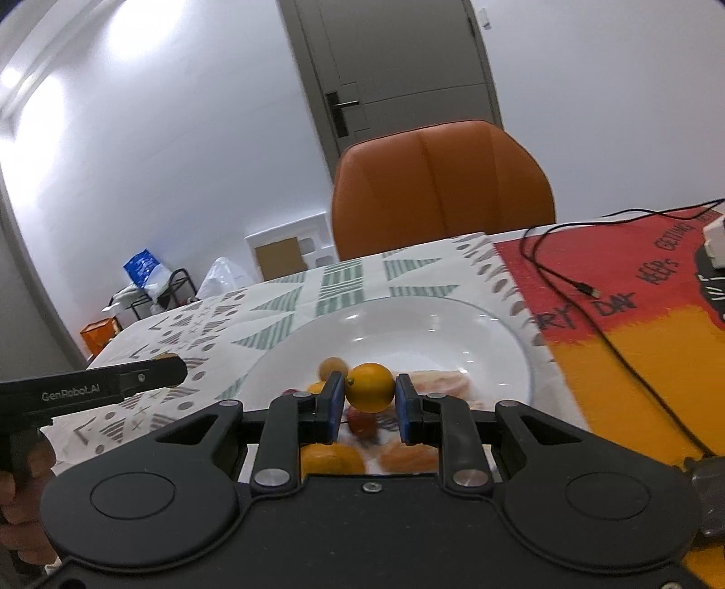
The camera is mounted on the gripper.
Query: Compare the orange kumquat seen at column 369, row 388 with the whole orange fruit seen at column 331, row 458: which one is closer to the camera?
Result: the orange kumquat
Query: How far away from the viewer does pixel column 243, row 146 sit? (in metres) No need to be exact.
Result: 1.48 metres
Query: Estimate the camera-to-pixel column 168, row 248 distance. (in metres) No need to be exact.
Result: 1.74 metres
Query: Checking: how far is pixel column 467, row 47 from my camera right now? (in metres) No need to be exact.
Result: 1.23 metres
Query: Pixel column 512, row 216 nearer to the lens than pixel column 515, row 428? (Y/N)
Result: N
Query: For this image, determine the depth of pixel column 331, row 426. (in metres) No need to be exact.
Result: 0.09 metres
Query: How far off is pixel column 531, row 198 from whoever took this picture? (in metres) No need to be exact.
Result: 0.63 metres
